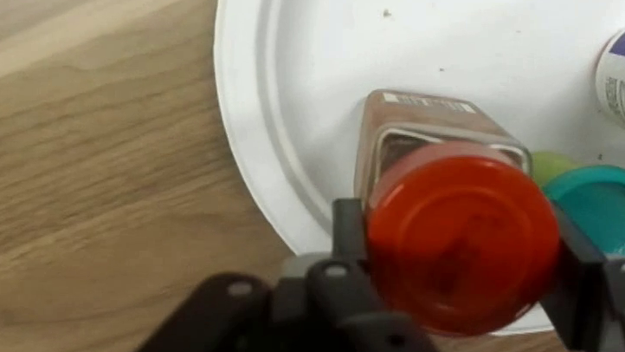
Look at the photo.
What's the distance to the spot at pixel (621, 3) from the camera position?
0.236 meters.
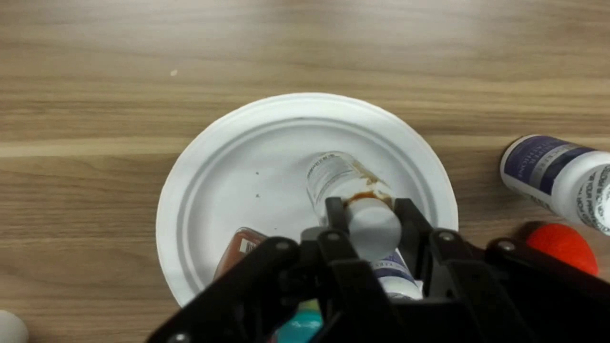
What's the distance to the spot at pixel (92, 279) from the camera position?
0.277 meters.
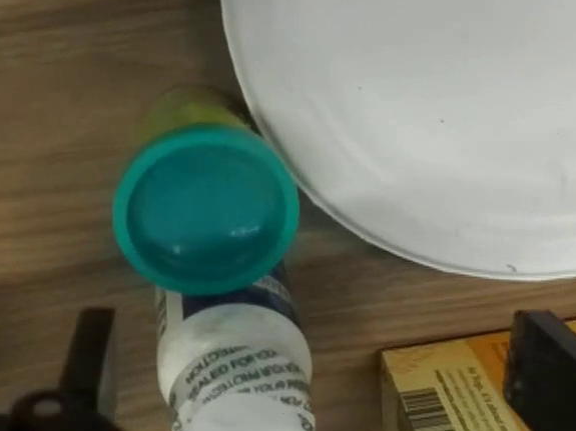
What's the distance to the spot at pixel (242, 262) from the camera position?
0.209 meters.
